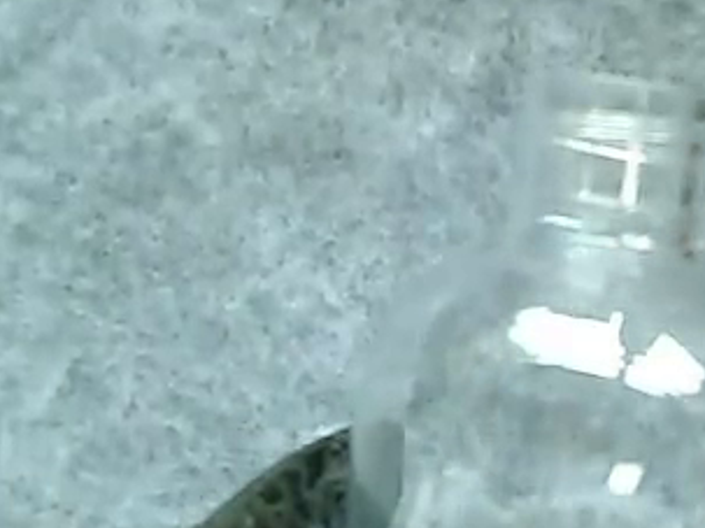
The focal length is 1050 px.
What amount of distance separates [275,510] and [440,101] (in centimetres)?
7.0

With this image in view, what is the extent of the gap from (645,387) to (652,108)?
0.04 m

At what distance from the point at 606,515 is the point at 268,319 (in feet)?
0.18

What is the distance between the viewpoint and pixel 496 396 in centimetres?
13.1

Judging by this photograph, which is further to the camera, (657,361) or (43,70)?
(43,70)

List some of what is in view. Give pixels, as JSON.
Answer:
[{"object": "open clear bottle", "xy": [557, 489]}]

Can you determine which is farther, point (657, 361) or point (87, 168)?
point (87, 168)

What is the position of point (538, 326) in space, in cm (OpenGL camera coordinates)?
(2.4, -0.8, -13.2)

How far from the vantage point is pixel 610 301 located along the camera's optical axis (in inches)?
5.22

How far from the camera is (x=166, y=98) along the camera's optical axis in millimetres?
161

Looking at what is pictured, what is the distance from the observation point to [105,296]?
0.506ft

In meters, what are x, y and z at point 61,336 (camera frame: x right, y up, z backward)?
(-0.039, -0.010, -0.153)

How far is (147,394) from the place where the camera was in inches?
5.89

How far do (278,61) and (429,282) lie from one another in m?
0.04

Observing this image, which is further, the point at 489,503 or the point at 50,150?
the point at 50,150

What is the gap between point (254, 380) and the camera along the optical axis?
148mm

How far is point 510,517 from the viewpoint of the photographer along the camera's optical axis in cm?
12.7

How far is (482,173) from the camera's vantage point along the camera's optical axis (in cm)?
15.1
